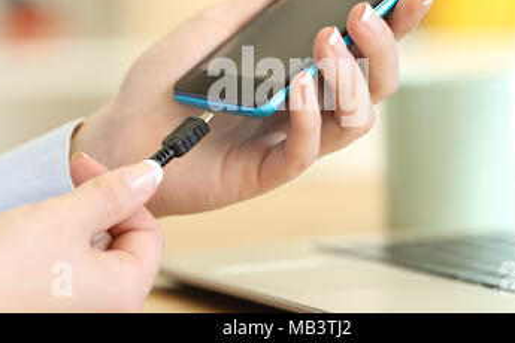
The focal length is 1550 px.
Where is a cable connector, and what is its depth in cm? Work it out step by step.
Location: (182, 139)
Opposite edges: (155, 161), (212, 114)
Size in pixels = √((212 - 155)² + (161 - 114)²) = 74 px
Physical size ≈ 2.8 cm
Distance = focal length × physical size / size in pixels = 1550 × 2.8 / 74 = 58.6 cm
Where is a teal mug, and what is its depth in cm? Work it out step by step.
Location: (459, 154)
Opposite edges: (453, 230), (463, 76)
Size in pixels = √((463 - 453)² + (230 - 76)²) = 154 px
Physical size ≈ 7.9 cm
Distance = focal length × physical size / size in pixels = 1550 × 7.9 / 154 = 79.5 cm
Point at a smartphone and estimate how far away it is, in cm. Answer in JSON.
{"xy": [330, 2], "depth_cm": 64.8}
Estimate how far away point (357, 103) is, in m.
0.622
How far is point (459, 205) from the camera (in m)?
0.797
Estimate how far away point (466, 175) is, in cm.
79.5
